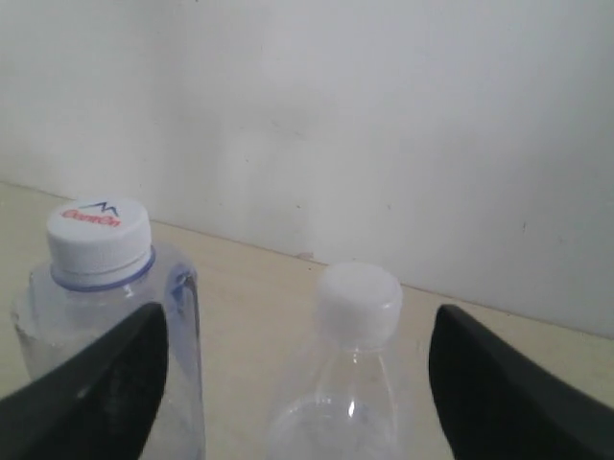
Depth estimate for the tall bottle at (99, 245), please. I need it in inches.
5.9 inches

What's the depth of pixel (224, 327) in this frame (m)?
0.432 meters

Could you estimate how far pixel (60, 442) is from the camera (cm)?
6.7 centimeters

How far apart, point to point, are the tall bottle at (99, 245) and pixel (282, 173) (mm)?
359 millimeters

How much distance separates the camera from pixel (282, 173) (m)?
0.502 meters

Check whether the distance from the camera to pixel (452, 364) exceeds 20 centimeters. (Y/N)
N

